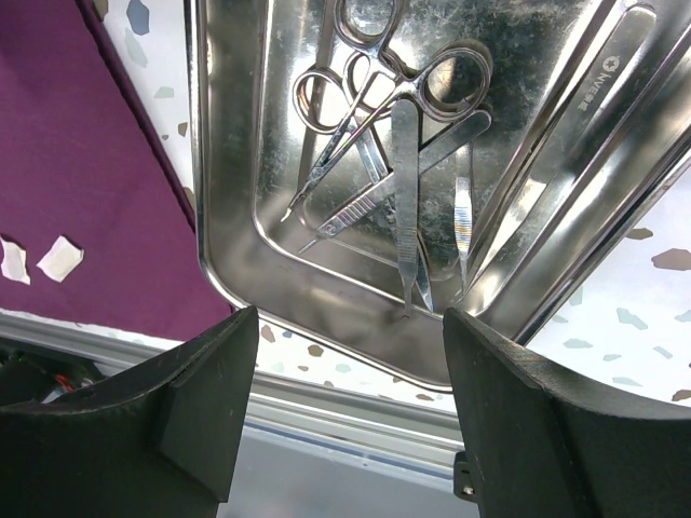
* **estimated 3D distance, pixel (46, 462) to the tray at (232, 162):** 174 millimeters
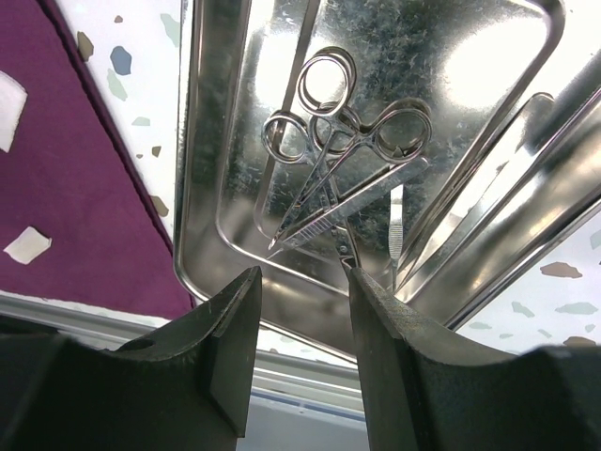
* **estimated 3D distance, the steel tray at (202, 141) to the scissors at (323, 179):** 72 millimeters
